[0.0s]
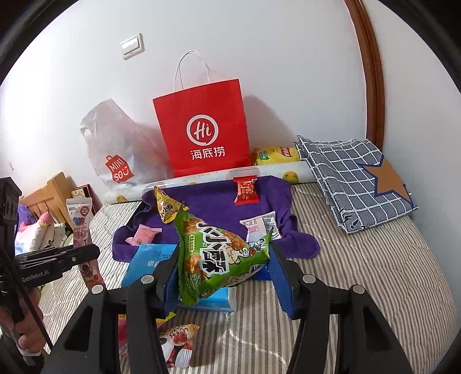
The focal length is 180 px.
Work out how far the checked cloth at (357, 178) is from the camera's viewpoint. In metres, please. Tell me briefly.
About 0.343 m.
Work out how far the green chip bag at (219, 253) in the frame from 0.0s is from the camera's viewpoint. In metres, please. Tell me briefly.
That's 0.103 m.
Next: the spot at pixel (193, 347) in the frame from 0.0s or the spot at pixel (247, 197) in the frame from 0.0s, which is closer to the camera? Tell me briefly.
The spot at pixel (193, 347) in the frame from 0.0s.
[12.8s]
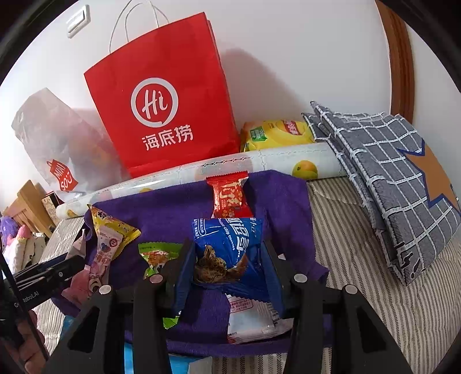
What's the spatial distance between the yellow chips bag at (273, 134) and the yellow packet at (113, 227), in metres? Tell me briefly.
About 0.306 m apart.
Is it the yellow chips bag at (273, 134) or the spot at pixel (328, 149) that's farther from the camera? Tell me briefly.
It would be the yellow chips bag at (273, 134).
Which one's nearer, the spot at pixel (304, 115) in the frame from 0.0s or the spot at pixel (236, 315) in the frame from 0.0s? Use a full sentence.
It looks like the spot at pixel (236, 315) in the frame from 0.0s is nearer.
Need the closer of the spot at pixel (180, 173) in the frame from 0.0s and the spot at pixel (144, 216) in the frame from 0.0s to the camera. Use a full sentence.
The spot at pixel (144, 216) in the frame from 0.0s is closest.
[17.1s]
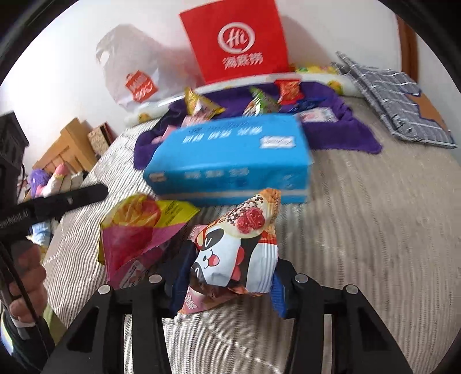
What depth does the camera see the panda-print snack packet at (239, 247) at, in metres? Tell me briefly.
Around 0.085 m.
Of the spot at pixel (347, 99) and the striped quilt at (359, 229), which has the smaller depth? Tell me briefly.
The striped quilt at (359, 229) is closer.
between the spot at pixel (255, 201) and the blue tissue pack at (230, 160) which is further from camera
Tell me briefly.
It would be the blue tissue pack at (230, 160).
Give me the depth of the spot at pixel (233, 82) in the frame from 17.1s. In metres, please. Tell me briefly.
It's roughly 0.339 m from the lens.
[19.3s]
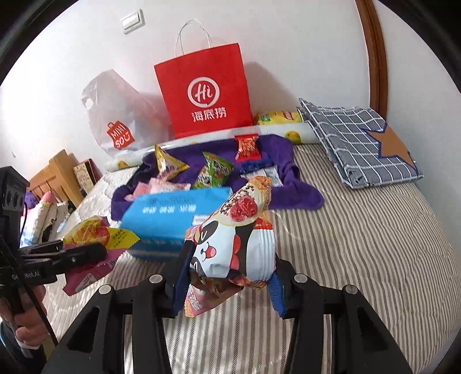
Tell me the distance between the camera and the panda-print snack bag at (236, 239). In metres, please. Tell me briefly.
0.093 m or so.
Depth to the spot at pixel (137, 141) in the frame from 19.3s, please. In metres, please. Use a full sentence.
The camera is 0.454 m from the spot at pixel (137, 141) in the frame from 19.3s.
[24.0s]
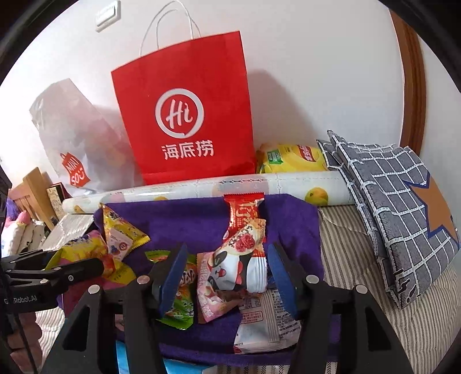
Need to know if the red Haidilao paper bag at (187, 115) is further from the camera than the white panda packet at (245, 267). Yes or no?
yes
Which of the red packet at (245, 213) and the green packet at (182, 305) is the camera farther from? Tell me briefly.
I think the red packet.
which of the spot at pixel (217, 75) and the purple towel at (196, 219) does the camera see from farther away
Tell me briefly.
The purple towel at (196, 219), it's more distant.
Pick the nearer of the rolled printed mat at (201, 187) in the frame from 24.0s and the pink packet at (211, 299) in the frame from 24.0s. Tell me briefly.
Going with the pink packet.
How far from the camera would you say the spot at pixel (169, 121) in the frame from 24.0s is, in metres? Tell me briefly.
That's 0.257 m.
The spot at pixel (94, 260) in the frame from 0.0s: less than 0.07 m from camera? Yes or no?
no
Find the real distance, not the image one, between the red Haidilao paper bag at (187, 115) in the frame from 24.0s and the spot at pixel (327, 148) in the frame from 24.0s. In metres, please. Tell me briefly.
They're about 0.272 m apart.
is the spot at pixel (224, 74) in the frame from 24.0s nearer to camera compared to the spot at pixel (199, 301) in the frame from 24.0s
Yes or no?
no
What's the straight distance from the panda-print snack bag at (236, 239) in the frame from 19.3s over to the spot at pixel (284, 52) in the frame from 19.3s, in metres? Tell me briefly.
Close to 0.576 m.
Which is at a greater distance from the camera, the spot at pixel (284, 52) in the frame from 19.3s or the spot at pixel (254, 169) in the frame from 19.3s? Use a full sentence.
The spot at pixel (284, 52) in the frame from 19.3s is further away.
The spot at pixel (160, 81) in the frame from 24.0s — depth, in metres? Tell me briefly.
Maybe 0.214 m.
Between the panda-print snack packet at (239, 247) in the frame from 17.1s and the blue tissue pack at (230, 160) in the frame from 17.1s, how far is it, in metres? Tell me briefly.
Around 0.075 m.
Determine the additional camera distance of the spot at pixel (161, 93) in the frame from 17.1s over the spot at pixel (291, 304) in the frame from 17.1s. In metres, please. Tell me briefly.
By about 0.323 m.
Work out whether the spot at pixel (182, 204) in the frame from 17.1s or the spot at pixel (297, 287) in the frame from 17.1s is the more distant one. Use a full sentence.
The spot at pixel (182, 204) in the frame from 17.1s sits farther back.
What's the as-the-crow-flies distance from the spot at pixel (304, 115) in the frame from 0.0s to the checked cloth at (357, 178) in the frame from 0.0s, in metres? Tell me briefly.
I'd say 0.272 m.
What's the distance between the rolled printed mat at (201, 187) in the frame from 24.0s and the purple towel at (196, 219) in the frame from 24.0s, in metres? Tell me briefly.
Looks like 0.048 m.
